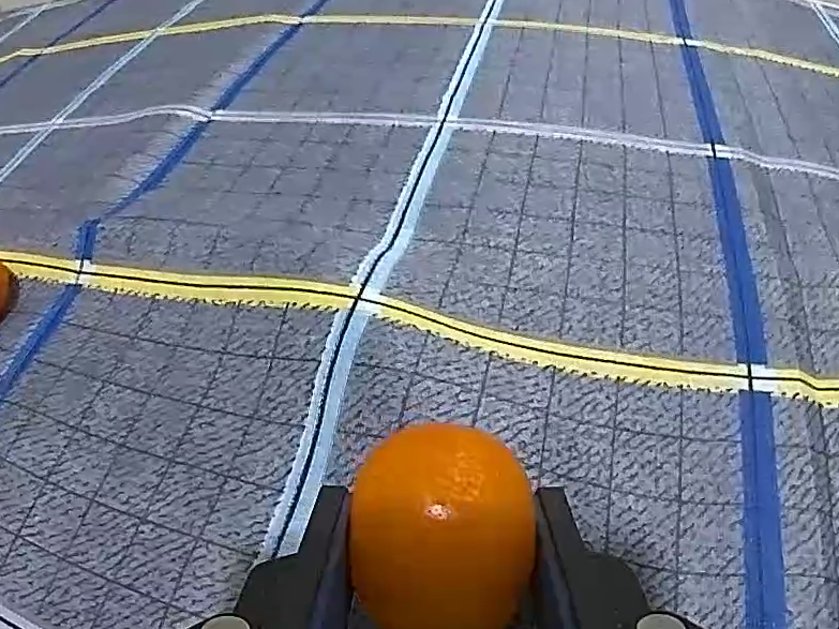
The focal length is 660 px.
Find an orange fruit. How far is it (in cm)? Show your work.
Position in the image: (440, 502)
Edges: (348, 536), (535, 536)
Span in pixels = 535 − 348 = 187 px
Actual span ≈ 3.0 cm
Depth = focal length × actual span / span in pixels = 660 × 3.0 / 187 = 10.6 cm
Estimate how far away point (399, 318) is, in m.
0.173
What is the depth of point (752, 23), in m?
0.312
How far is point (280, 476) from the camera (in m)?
0.144
